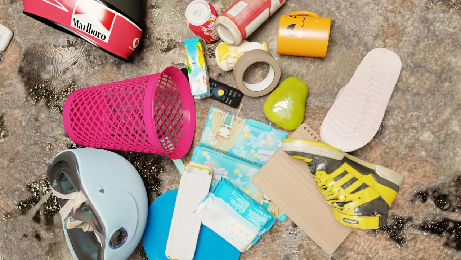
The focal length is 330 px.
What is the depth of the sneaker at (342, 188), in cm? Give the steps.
Edge pixels: (281, 146), (398, 191)
Physical size parallel to the image plane ≈ 22.7 cm
Size in pixels = √((398 - 281)² + (191 - 146)²) = 125 px
Depth = focal length × physical size / size in pixels = 330 × 22.7 / 125 = 59.9 cm
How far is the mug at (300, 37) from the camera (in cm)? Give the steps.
Edge pixels: (277, 34), (329, 34)
Physical size parallel to the image plane ≈ 10.6 cm
Size in pixels = 329 - 277 = 52 px
Depth = focal length × physical size / size in pixels = 330 × 10.6 / 52 = 67.3 cm
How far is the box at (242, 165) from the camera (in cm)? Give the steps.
Edge pixels: (211, 107), (284, 221)
Physical size parallel to the image plane ≈ 28.1 cm
Size in pixels = √((284 - 211)² + (221 - 107)²) = 135 px
Depth = focal length × physical size / size in pixels = 330 × 28.1 / 135 = 68.7 cm
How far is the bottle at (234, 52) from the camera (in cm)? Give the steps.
Edge pixels: (215, 55), (267, 51)
Physical size parallel to the image plane ≈ 11.1 cm
Size in pixels = √((267 - 215)² + (55 - 51)²) = 52 px
Depth = focal length × physical size / size in pixels = 330 × 11.1 / 52 = 70.4 cm
